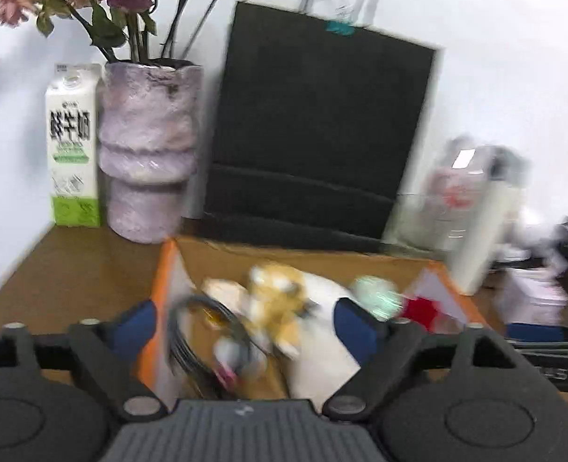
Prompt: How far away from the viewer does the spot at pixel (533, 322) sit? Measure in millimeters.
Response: about 424 millimeters

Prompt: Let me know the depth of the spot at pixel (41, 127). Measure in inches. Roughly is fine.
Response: about 18 inches

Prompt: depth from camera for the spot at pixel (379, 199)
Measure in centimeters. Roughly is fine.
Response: about 43 centimeters

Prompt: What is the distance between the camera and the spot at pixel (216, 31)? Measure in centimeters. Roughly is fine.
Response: about 41 centimeters

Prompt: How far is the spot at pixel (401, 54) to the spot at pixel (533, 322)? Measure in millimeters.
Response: about 427 millimeters

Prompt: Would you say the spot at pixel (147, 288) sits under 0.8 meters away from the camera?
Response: yes

